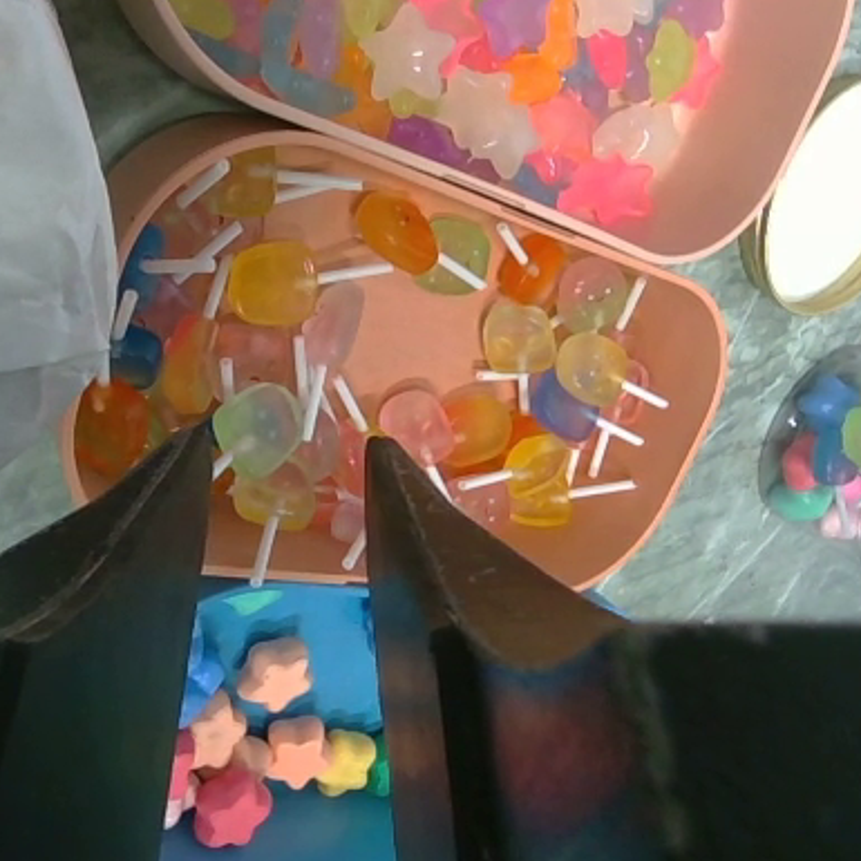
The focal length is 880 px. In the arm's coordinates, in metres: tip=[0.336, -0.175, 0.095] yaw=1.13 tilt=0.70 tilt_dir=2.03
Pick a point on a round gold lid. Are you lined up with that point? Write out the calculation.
Round gold lid: at (837, 220)
Where the gripper would land if lowered straight down: (168, 339)
Error right in the image ≈ 0.262 m
Error up in the image ≈ 0.003 m
Image right, in the arm's axes = (cos(yaw), sin(yaw)) = (cos(1.13), sin(1.13)) = (0.427, 0.904)
Image up, in the arm's axes = (-sin(yaw), cos(yaw)) = (-0.904, 0.427)
Move = error right × image right + error up × image up = 0.262 × (0.427, 0.904) + 0.003 × (-0.904, 0.427) = (0.109, 0.238) m
New position = tip + move = (0.336, -0.175) + (0.109, 0.238) = (0.445, 0.063) m
Distance to move = √(0.109² + 0.238²) = 0.262 m
Lined up (within 0.02 m)? 0.262 ≥ 0.02, so no
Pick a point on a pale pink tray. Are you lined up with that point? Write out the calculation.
Pale pink tray: at (419, 336)
Where the gripper would land if lowered straight down: (168, 339)
Error right in the image ≈ 0.075 m
Error up in the image ≈ -0.014 m
Image right, in the arm's axes = (cos(yaw), sin(yaw)) = (cos(1.13), sin(1.13)) = (0.427, 0.904)
Image up, in the arm's axes = (-sin(yaw), cos(yaw)) = (-0.904, 0.427)
Move = error right × image right + error up × image up = 0.075 × (0.427, 0.904) + (-0.014) × (-0.904, 0.427) = (0.045, 0.062) m
New position = tip + move = (0.336, -0.175) + (0.045, 0.062) = (0.381, -0.113) m
Distance to move = √(0.045² + 0.062²) = 0.077 m
Lined up (within 0.02 m)? 0.077 ≥ 0.02, so no
